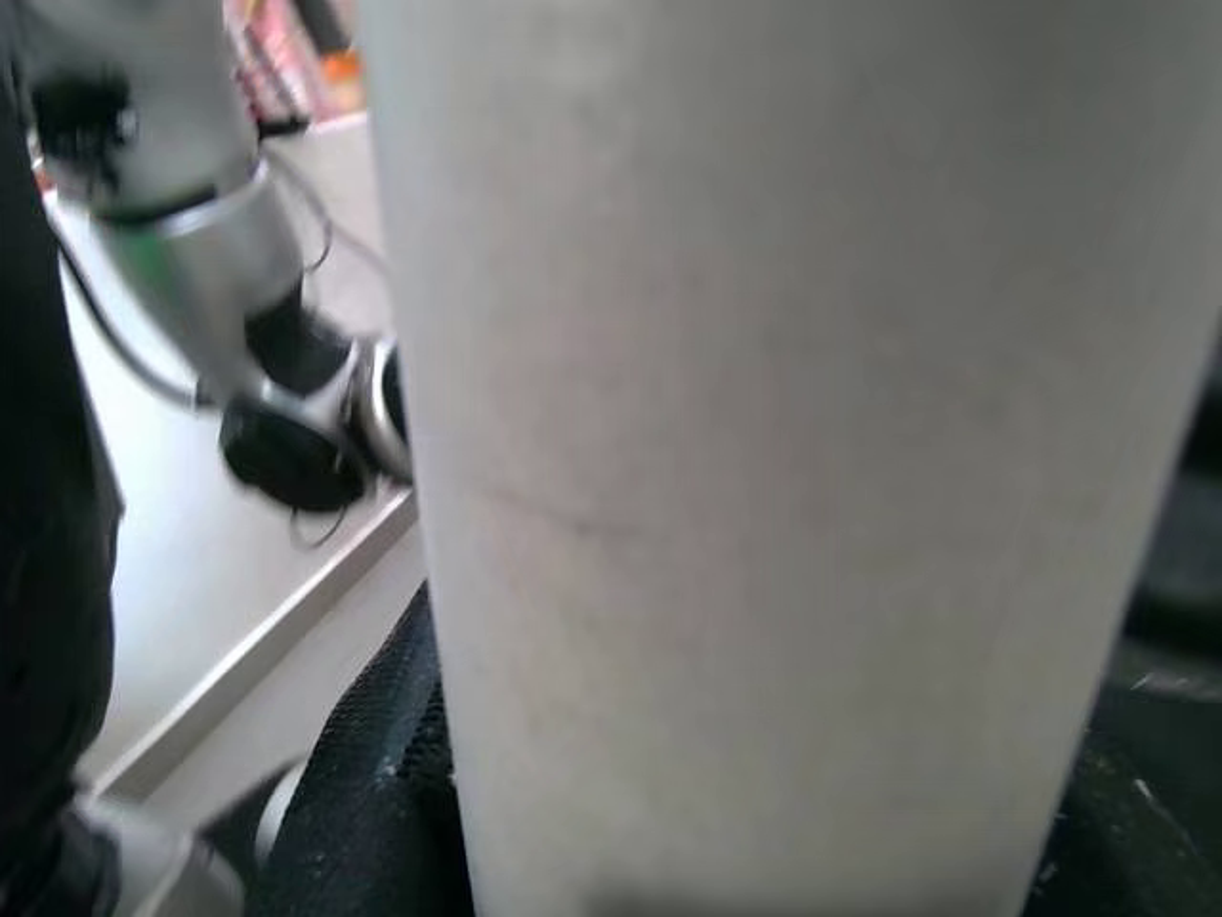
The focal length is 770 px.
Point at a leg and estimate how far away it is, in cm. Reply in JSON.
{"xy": [762, 438], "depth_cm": 4.4}
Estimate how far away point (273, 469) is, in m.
0.355
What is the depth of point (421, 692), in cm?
6.6
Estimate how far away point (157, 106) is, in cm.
27.2
